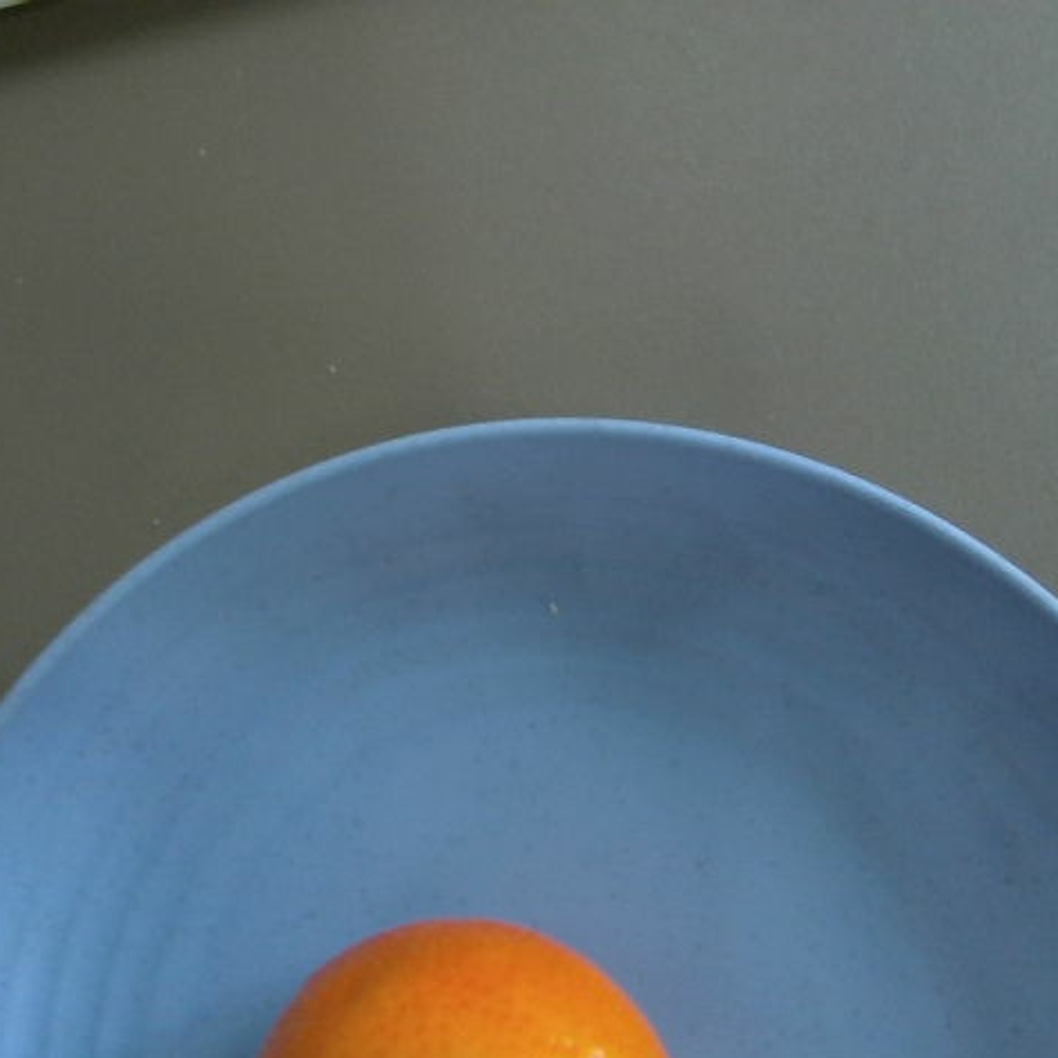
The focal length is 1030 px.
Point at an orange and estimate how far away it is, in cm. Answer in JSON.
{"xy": [445, 994], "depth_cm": 15.1}
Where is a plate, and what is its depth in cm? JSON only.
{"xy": [664, 697], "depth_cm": 19.3}
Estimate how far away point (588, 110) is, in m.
0.223
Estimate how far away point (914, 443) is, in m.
0.206
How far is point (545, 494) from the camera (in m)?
0.180
